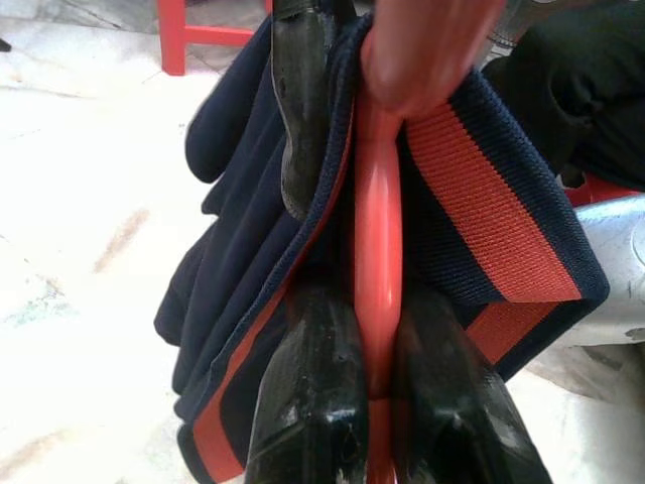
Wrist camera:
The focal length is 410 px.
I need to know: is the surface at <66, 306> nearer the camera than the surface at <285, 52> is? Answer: no
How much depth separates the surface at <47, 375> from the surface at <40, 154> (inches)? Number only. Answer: 7.3
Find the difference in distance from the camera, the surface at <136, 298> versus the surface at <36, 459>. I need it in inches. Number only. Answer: 5.5
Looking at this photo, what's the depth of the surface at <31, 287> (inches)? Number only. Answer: 29.9
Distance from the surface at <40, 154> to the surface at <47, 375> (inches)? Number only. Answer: 18.8
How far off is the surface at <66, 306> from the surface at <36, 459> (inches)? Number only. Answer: 9.9
